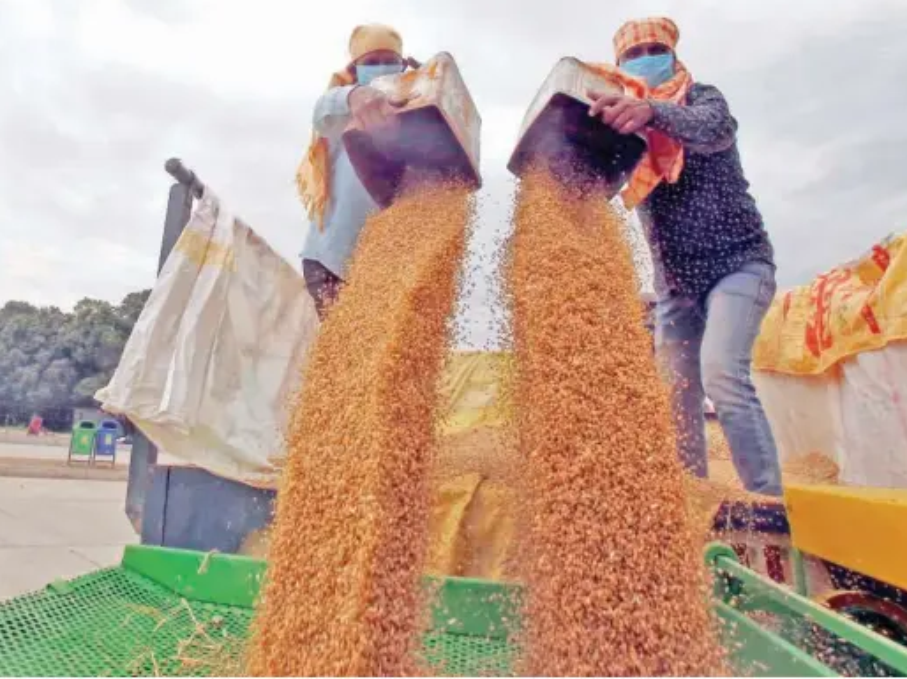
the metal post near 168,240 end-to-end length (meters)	1.20
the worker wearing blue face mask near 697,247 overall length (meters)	1.54
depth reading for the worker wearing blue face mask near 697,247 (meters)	2.61
